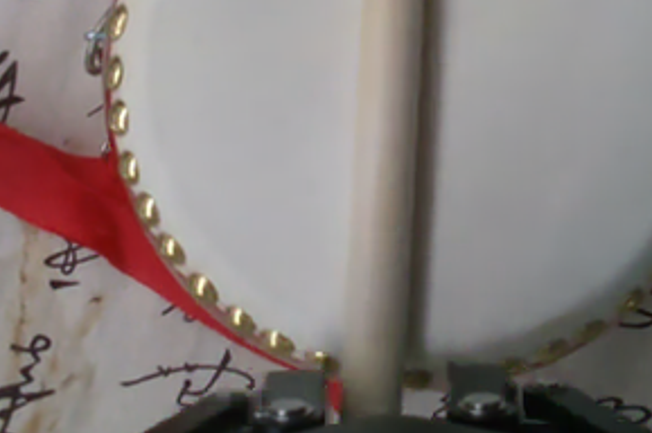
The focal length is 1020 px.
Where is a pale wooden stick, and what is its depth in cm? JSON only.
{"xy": [389, 64], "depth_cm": 24.5}
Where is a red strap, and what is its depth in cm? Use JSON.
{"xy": [59, 188], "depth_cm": 35.0}
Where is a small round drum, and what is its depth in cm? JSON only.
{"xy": [580, 86], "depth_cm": 25.4}
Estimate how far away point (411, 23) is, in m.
0.247
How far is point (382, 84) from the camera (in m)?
0.245
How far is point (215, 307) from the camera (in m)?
0.255
